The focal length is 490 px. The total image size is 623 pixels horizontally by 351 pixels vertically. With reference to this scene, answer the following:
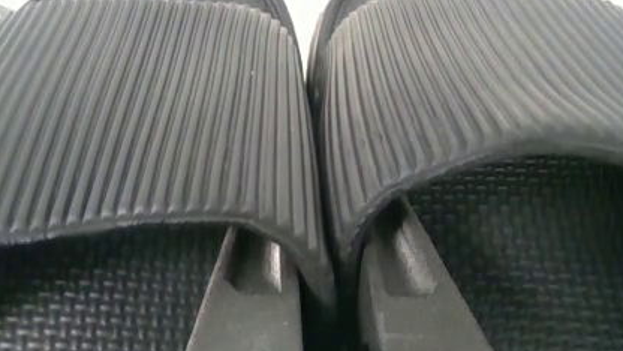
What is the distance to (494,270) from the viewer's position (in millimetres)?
106

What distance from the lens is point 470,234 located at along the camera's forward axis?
0.109m

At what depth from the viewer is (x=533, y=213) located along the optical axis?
11.3 cm

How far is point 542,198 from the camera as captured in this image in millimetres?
114

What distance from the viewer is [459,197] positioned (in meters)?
0.111

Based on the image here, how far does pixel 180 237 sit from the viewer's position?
100 mm

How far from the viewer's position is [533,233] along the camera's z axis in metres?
0.111

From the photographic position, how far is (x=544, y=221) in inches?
4.42

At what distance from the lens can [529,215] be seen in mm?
113
